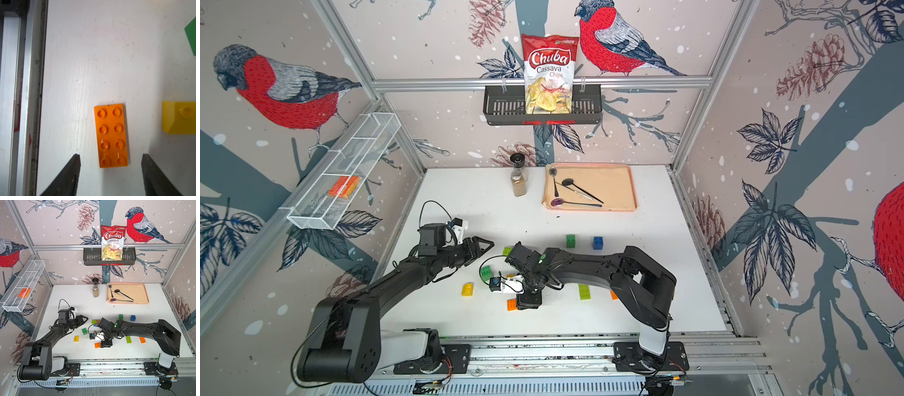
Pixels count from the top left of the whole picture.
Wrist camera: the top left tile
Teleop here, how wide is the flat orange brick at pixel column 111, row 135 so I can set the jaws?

~32 millimeters

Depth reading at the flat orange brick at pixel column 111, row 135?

~121 millimeters

